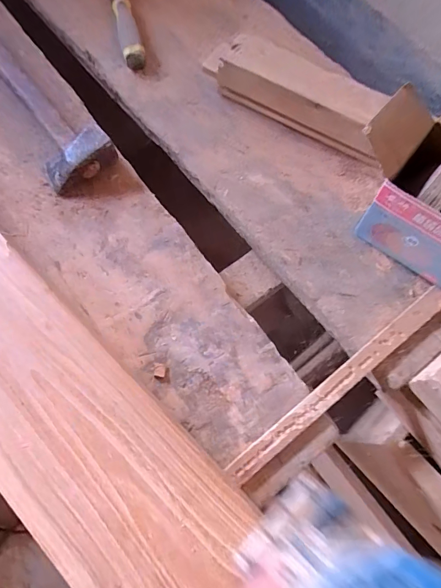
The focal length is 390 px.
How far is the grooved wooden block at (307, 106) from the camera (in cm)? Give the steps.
Opposite edges: (203, 64), (368, 141)
Physical size ≈ 25.1 cm
Size in the image = √((368 − 203)² + (141 − 64)²) = 182 px
Distance from the camera = focal length × physical size / size in the image = 390 × 25.1 / 182 = 53.8 cm
